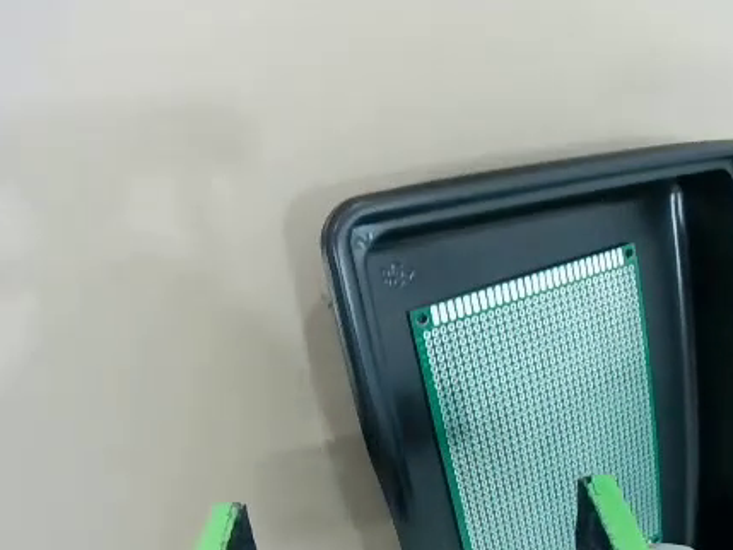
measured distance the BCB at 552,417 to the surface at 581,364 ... 1.9 centimetres
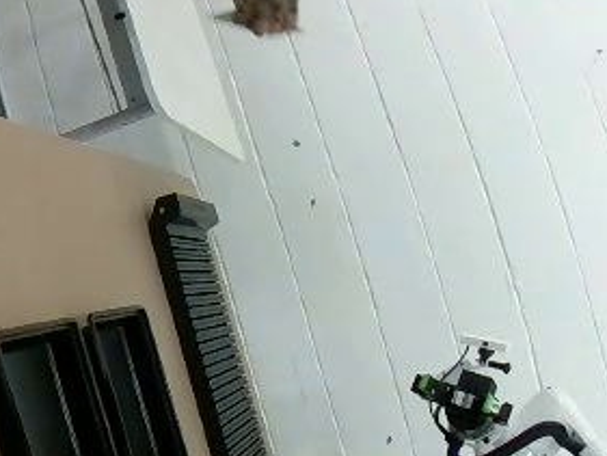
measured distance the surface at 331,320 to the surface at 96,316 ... 145.9 centimetres
